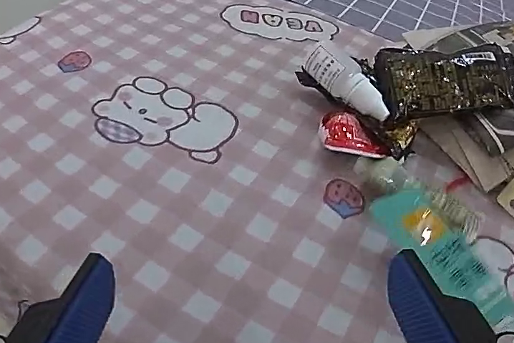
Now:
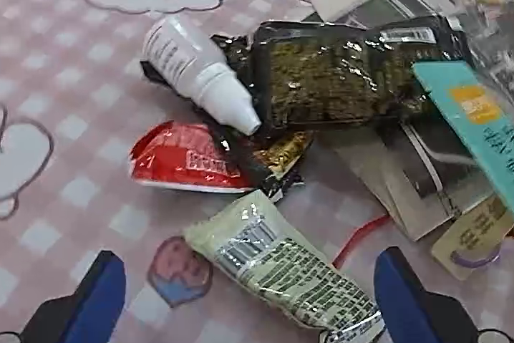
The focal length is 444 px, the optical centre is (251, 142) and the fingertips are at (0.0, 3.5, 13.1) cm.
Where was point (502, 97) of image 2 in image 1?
out of view
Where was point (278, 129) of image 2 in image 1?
[401, 117]
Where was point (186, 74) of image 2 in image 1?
[340, 79]
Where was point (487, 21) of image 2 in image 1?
out of view
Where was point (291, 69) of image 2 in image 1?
[406, 78]
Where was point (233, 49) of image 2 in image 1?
[362, 66]
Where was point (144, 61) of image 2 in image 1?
[299, 70]
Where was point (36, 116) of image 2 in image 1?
[218, 100]
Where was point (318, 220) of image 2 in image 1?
[424, 176]
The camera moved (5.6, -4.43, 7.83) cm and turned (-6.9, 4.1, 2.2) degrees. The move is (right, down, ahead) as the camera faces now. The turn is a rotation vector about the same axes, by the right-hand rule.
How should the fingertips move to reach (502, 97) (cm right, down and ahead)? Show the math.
In image 1: out of view, so can't triangulate
Depth ≈ 15.3 cm
Right of the camera ≈ 9.8 cm
Down from the camera ≈ -1.8 cm
From the fingertips = (right, down, depth) - fingertips = (9.8, -1.8, 15.3) - (0.0, 3.5, 13.1) = (9.8, -5.3, 2.2) cm
Between the fingers? no
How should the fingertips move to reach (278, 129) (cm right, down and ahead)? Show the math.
In image 1: (401, 117)
Lens distortion: too large to triangulate
Depth ≈ 17.4 cm
Right of the camera = (x - centre x) · depth / focal length = (278 - 251) · 17.4 / 444 = 1.1 cm
Down from the camera = (y - centre y) · depth / focal length = (129 - 142) · 17.4 / 444 = -0.5 cm
From the fingertips = (right, down, depth) - fingertips = (1.1, -0.5, 17.4) - (0.0, 3.5, 13.1) = (1.1, -4.0, 4.3) cm
Between the fingers? no
